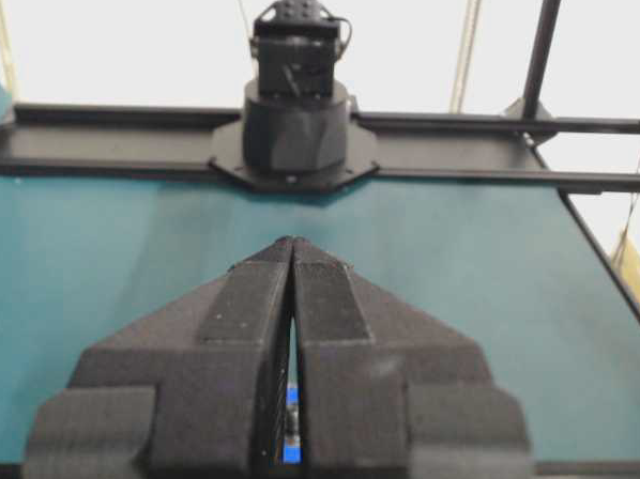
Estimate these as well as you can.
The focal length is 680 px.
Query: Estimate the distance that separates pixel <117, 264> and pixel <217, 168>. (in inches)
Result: Approx. 6.8 inches
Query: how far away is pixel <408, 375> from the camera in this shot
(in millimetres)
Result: Approx. 82 millimetres
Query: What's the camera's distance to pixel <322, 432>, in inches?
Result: Approx. 3.0 inches
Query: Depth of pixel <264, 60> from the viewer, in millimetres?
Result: Approx. 609 millimetres
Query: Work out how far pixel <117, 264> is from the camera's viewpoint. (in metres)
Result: Approx. 0.566 metres
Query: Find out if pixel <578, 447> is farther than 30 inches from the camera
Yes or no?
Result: No
